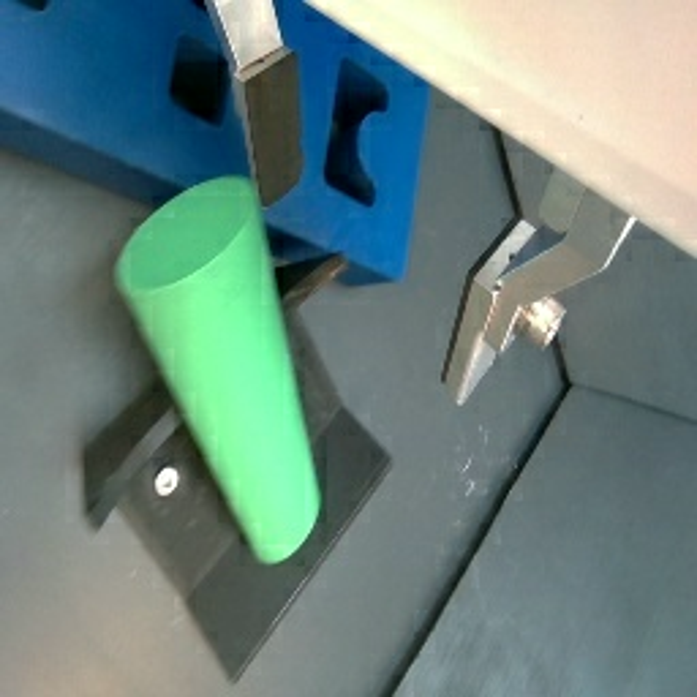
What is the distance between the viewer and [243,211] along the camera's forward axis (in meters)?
0.12

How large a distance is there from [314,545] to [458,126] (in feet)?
0.82

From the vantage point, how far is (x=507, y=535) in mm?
339

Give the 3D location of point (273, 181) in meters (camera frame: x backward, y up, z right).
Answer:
(-0.131, 0.039, -0.021)

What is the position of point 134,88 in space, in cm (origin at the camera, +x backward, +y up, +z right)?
(-16.0, 7.4, -7.8)

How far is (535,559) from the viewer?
333mm

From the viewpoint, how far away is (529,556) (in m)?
0.33

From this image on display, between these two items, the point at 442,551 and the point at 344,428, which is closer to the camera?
the point at 344,428

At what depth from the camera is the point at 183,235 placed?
11.8 cm

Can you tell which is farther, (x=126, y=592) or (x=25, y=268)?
(x=126, y=592)

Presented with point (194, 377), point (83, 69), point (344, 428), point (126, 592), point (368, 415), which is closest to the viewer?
point (194, 377)

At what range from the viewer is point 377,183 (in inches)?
8.72

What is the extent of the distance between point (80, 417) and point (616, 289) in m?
0.40

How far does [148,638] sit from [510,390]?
0.30m

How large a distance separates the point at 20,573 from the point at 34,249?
0.354 feet

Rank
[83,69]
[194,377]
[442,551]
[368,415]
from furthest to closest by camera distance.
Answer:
[442,551], [368,415], [83,69], [194,377]

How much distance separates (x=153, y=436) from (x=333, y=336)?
13.2cm

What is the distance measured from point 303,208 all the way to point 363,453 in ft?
0.37

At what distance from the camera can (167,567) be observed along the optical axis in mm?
213

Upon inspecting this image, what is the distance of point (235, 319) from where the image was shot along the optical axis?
12.5cm

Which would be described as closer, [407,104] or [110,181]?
[110,181]

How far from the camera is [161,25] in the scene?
0.17 meters

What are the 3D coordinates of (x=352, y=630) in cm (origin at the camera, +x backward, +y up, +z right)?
(-28.4, -14.2, 0.8)
